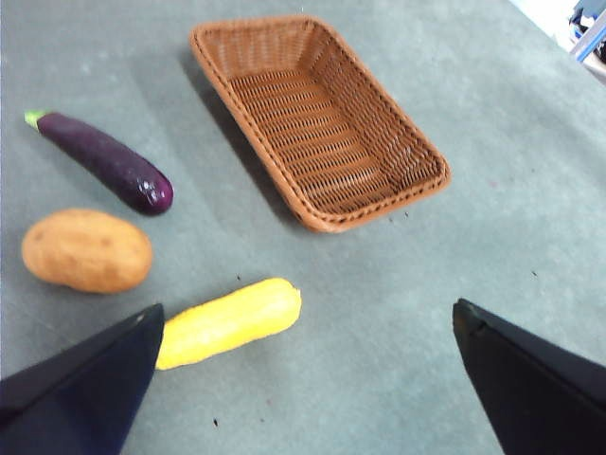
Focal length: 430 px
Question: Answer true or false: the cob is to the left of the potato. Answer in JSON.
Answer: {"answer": "false"}

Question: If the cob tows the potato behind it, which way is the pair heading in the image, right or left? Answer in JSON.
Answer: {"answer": "right"}

